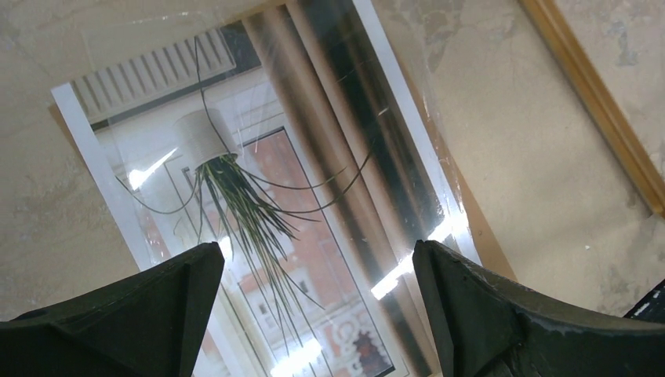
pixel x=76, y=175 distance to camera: 28.6 centimetres.
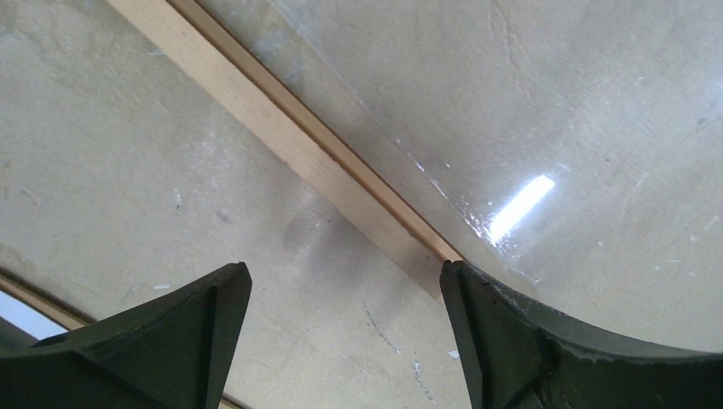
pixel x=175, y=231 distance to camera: 17.5 centimetres.
